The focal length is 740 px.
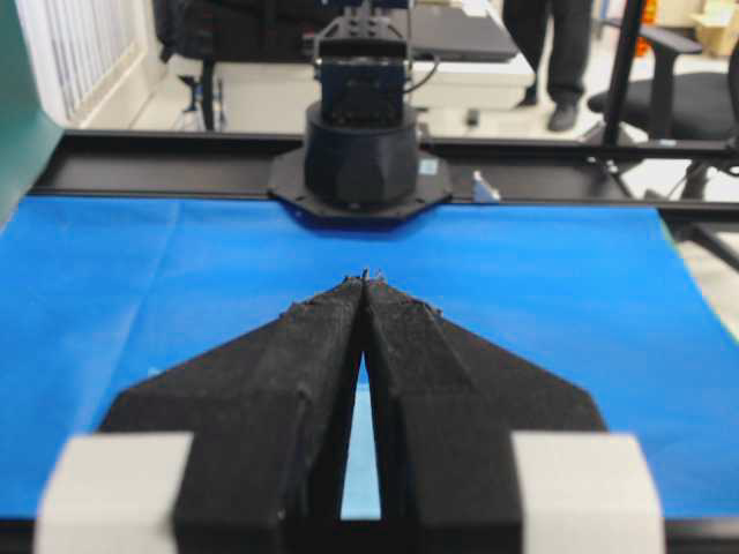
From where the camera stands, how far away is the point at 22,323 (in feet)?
2.022

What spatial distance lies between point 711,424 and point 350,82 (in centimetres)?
42.7

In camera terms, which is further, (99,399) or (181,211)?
(181,211)

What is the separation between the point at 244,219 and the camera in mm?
779

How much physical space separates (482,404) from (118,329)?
1.879 feet

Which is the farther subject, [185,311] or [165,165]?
[165,165]

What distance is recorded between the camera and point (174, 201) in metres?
0.814

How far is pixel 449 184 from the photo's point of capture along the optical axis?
2.668 ft

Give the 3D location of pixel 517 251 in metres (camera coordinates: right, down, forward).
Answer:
(0.160, -0.021, 0.727)

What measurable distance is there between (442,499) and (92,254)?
0.701m

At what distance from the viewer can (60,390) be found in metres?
0.544

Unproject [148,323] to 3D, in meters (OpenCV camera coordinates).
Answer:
(-0.175, 0.044, 0.619)

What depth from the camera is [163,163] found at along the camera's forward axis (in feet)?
2.980

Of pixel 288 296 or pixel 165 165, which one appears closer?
pixel 288 296

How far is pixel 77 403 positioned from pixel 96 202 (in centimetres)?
33.9

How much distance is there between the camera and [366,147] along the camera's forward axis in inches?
28.41

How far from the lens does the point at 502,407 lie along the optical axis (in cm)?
7.8

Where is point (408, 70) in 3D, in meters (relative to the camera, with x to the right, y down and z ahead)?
(0.049, -0.191, 0.698)

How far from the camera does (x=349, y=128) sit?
72.1cm

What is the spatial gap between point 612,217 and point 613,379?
27.5 centimetres

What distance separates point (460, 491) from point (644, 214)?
0.796m
